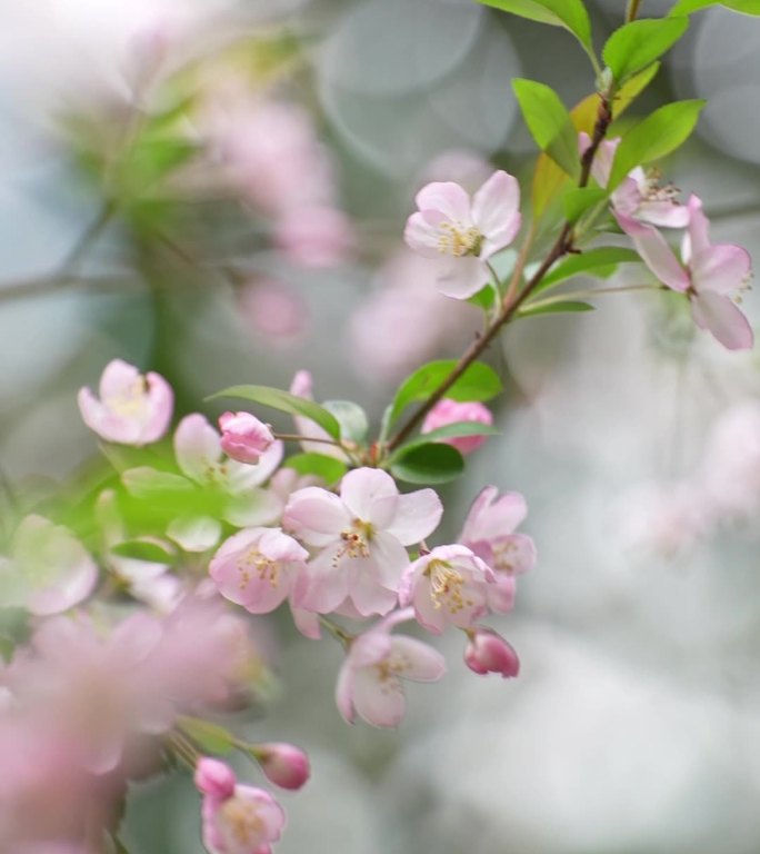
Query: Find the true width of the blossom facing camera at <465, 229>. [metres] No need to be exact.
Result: 0.03 m.
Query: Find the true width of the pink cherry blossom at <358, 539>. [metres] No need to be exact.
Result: 0.04 m.
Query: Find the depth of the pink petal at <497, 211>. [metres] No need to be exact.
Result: 0.43 m.
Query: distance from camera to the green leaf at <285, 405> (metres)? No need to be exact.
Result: 0.42 m.
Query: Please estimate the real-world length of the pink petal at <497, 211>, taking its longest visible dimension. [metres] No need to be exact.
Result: 0.02 m.
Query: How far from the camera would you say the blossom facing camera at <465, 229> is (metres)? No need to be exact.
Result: 0.43 m.
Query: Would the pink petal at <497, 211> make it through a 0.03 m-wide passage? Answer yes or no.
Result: Yes.
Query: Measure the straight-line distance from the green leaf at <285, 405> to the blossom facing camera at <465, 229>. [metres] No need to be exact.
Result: 0.07 m.
